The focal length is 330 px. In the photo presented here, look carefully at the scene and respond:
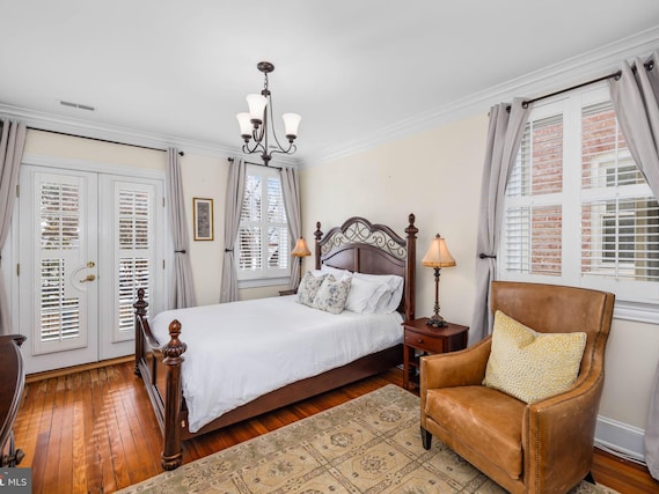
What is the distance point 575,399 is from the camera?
1.64 metres

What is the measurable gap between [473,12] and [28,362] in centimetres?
490

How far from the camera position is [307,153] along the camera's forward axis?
487 centimetres

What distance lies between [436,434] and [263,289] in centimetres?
335

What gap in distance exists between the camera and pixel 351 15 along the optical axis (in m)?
1.96

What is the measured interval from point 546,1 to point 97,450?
3.93 m

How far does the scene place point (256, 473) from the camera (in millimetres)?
1988

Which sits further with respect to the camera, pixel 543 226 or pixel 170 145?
pixel 170 145

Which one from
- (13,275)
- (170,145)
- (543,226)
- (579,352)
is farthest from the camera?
(170,145)

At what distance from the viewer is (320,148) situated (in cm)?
464

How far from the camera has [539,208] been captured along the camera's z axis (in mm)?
2697

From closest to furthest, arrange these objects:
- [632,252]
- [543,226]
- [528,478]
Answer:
1. [528,478]
2. [632,252]
3. [543,226]

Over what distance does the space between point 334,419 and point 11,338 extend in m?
2.09

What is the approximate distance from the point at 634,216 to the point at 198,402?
313 cm

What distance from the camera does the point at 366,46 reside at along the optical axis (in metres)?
2.28

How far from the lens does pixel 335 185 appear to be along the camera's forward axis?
464 centimetres

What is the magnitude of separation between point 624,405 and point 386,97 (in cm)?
298

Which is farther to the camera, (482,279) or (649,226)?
(482,279)

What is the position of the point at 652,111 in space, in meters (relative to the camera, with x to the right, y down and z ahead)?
(1.99, -0.83, 2.08)

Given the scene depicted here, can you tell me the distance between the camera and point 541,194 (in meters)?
2.68

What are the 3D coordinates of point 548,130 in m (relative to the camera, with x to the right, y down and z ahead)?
(1.74, -0.93, 2.66)

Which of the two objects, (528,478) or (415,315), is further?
(415,315)

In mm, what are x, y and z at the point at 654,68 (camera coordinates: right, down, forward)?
(2032, -1114, 2109)
